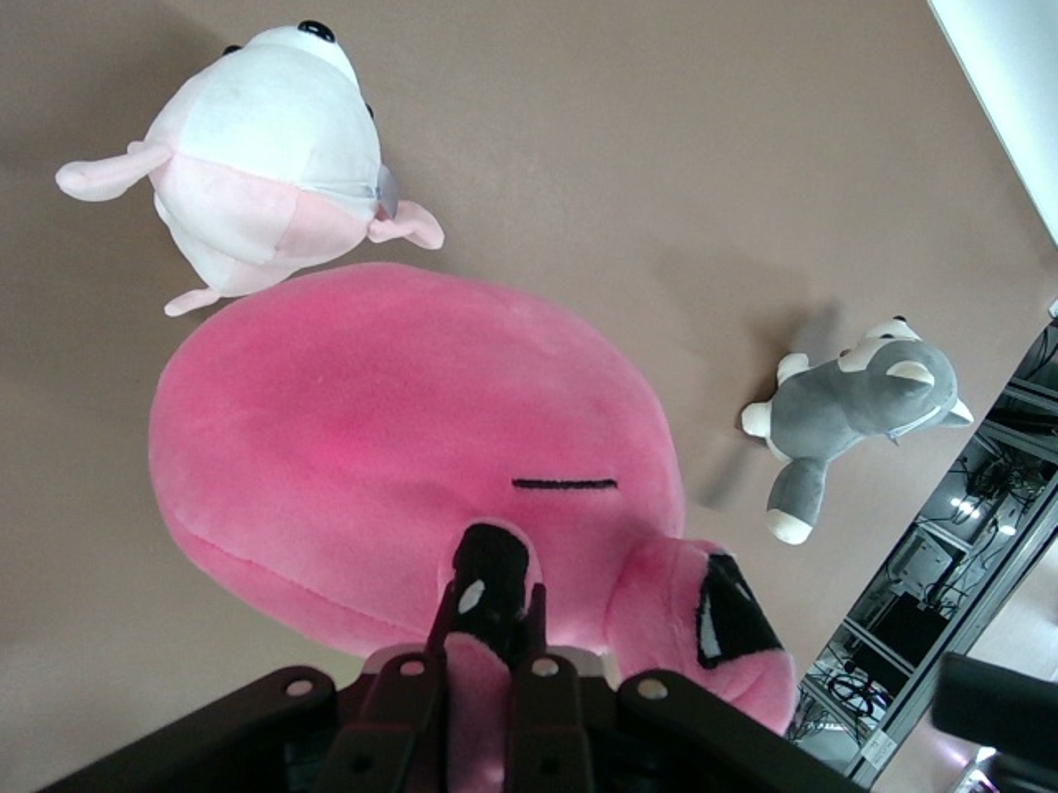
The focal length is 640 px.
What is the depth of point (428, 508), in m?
0.174
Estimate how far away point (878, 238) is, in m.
0.732
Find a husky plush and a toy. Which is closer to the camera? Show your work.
Husky plush: at (890, 387), depth ≈ 61.3 cm
Toy: at (357, 413), depth ≈ 18.2 cm
Comparison: 18.2 < 61.3
Closer: toy
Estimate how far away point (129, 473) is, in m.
0.444
